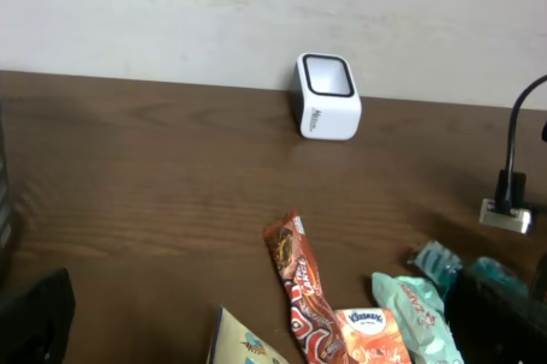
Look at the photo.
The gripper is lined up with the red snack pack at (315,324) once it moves 4.6 centimeters to the right and 18.9 centimeters down.
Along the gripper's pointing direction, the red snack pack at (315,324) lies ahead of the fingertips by 14.8 centimeters.
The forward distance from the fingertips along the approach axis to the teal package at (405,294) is 17.8 centimeters.
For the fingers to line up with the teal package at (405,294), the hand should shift 12.9 centimeters to the right.
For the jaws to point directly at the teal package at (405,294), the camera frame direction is down.
